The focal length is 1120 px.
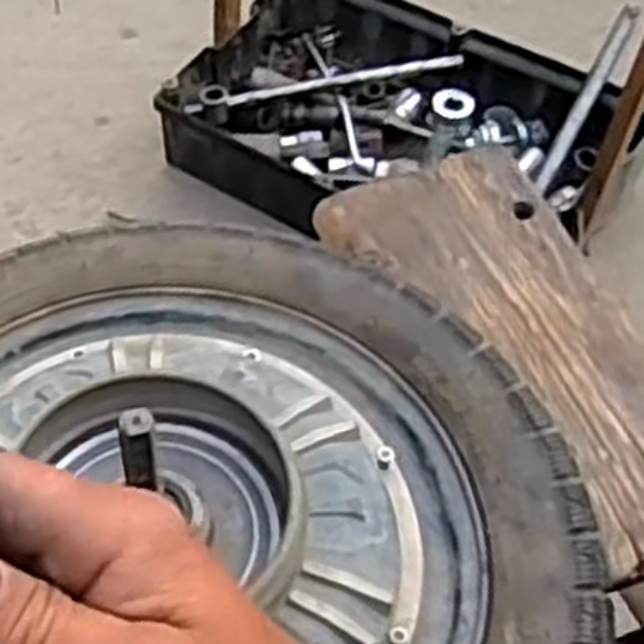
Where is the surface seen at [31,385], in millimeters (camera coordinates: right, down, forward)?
(-130, 28, 487)

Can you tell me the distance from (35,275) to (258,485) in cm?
15.8

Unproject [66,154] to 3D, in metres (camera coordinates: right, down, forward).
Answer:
(-0.231, -0.151, 0.999)

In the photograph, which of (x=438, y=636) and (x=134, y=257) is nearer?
(x=438, y=636)

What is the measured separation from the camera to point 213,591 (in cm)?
28.4

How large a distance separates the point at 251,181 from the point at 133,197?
105mm

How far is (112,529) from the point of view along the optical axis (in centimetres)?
28.4

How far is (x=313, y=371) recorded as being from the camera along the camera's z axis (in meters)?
0.53

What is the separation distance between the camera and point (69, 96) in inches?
40.89

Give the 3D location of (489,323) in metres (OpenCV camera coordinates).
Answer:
(0.085, 0.002, 0.604)

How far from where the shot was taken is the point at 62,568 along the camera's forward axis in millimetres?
284

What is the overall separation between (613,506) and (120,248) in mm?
265

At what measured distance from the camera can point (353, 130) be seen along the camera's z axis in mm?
984

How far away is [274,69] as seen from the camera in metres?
1.03

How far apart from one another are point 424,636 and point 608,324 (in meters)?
0.22

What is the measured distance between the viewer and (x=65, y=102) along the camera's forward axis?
1035 mm

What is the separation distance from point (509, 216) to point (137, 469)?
0.32 m

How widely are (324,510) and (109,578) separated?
0.599 ft

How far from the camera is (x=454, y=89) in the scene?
1.00 metres
